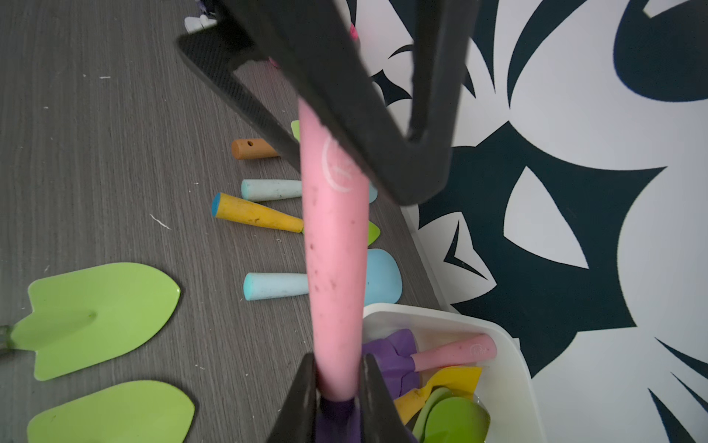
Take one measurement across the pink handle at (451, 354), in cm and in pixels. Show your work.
Physical size ≈ 9.9 cm
Edge pixels: (414, 364), (495, 344)
Size in the image = √((495 - 414)² + (364 - 344)²) = 83 px
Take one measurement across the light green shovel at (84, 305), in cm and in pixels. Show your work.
Physical size ≈ 7.5 cm
Edge pixels: (73, 272), (103, 361)
Size in the image = √((103 - 73)² + (361 - 272)²) = 94 px
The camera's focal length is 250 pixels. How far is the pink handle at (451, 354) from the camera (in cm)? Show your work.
Depth = focal length · physical size / size in the image = 250 · 9.9 / 83 = 29.8 cm
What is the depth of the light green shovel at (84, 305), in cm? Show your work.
Depth = focal length · physical size / size in the image = 250 · 7.5 / 94 = 19.9 cm
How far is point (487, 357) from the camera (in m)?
0.29
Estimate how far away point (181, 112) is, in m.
0.32
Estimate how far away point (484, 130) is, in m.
0.32
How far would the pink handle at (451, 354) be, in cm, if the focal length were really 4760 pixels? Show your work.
Depth = focal length · physical size / size in the image = 4760 · 9.9 / 83 = 567.8 cm
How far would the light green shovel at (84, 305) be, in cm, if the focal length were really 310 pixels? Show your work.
Depth = focal length · physical size / size in the image = 310 · 7.5 / 94 = 24.7 cm
